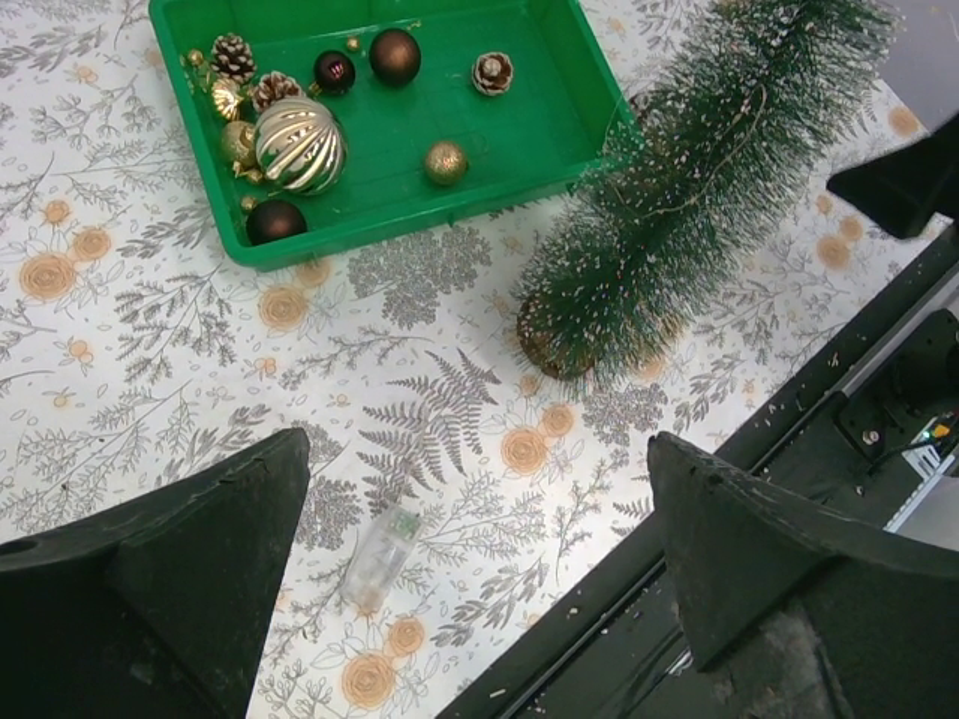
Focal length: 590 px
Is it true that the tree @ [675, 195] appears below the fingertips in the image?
no
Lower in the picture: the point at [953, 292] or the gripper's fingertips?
the gripper's fingertips
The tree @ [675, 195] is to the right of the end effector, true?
yes
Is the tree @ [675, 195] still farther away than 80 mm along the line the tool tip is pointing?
yes
